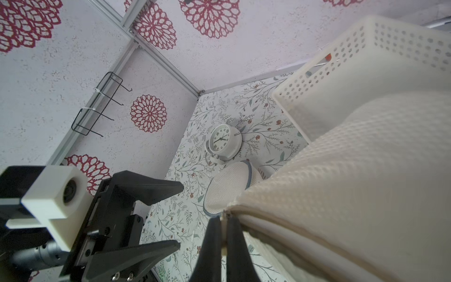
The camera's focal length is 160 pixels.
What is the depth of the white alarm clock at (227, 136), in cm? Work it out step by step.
True span ≈ 10.4 cm
Opposite edges: (216, 155), (234, 127)
Span in pixels = √((234 − 216)² + (155 − 127)²) = 33 px
Depth = focal length × true span ÷ span in pixels = 160 × 10.4 ÷ 33 = 50.4 cm
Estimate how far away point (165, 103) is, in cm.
82.5
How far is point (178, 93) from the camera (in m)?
0.876
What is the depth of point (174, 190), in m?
0.216
